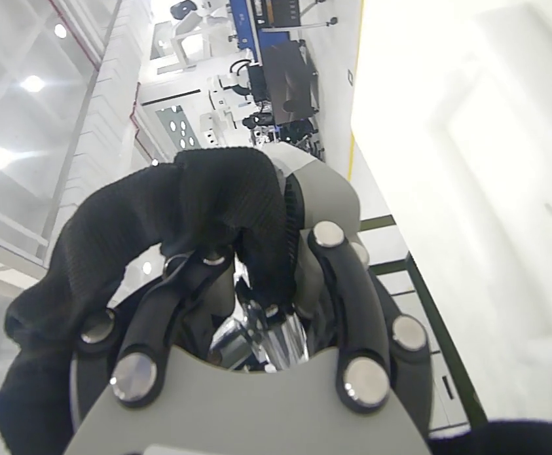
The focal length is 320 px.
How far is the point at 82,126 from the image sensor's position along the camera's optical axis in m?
3.801

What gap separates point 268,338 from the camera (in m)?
0.111

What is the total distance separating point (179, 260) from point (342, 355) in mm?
50

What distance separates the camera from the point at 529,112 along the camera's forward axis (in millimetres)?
233

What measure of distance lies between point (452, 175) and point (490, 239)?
0.222ft

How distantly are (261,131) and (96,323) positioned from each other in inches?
167.90

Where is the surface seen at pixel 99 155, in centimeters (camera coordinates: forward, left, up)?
(381.9, 229.7, 93.5)

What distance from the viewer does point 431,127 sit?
332 mm

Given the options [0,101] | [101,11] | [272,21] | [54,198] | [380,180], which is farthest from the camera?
[101,11]

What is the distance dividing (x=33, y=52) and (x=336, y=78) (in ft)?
12.221

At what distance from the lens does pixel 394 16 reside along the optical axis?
0.386 m

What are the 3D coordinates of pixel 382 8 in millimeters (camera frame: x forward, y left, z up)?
(407, -159, 311)

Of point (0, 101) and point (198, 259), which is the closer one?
point (198, 259)

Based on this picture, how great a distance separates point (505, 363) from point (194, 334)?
44.7 cm

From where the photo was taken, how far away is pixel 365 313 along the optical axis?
0.255 ft

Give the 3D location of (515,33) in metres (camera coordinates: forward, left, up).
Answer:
(0.210, -0.174, 0.138)

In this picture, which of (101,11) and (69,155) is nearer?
(69,155)

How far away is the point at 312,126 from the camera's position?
4.184m

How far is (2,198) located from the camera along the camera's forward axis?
2.963 meters

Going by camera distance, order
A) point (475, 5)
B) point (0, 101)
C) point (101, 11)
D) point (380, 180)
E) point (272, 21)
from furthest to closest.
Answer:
point (101, 11), point (0, 101), point (272, 21), point (380, 180), point (475, 5)

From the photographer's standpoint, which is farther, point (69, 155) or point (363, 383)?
point (69, 155)

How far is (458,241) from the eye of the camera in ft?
1.395

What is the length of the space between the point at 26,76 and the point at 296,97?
10.934 feet
